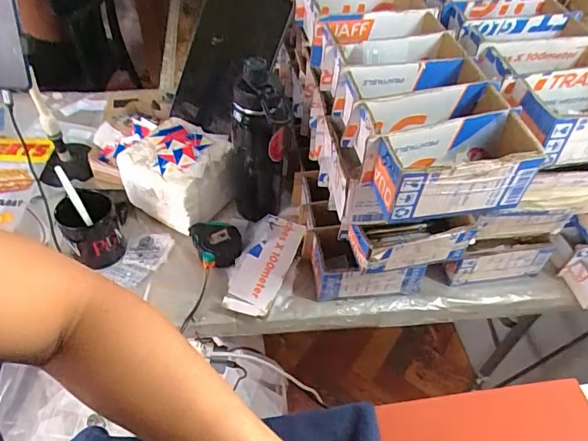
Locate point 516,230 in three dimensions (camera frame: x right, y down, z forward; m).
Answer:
(0.333, 0.014, 0.694)

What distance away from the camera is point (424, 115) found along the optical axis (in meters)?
0.539

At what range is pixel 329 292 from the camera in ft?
2.237

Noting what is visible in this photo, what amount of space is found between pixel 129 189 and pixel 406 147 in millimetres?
495

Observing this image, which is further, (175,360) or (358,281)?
(358,281)

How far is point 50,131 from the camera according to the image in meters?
0.809

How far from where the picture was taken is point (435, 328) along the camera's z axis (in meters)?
1.556

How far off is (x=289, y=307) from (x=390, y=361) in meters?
1.039

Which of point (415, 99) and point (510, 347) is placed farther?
point (510, 347)

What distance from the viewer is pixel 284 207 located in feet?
2.740

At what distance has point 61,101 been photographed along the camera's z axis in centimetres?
101.8

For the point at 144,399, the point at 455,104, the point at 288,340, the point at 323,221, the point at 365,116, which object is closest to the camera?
the point at 144,399

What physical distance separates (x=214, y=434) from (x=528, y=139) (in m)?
0.393

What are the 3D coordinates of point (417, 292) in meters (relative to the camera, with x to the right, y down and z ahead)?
(0.192, 0.111, 0.718)

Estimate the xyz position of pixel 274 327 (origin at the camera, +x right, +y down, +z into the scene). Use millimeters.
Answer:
(-29, 159, 688)

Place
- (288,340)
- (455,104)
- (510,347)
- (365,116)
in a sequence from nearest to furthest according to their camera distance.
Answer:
(365,116)
(455,104)
(510,347)
(288,340)

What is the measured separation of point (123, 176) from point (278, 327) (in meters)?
0.363

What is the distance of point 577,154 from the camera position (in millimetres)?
550

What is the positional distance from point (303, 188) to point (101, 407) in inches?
19.41

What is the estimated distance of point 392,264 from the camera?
0.627 m

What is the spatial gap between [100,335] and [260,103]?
379 mm

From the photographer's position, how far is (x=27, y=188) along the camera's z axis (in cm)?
81.1

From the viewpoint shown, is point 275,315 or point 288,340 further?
point 288,340
